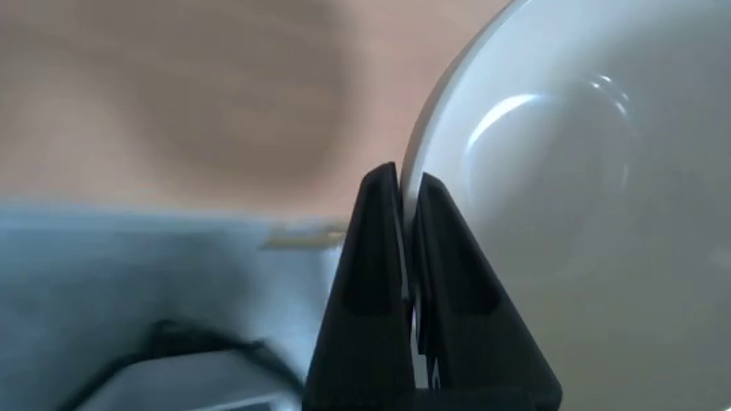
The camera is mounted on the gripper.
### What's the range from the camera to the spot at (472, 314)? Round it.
about 8 cm

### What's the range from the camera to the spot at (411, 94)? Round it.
about 26 cm

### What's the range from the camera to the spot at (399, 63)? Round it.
about 25 cm

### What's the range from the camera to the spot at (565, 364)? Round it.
about 15 cm

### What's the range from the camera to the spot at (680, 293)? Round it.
about 15 cm

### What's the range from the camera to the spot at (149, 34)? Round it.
about 17 cm

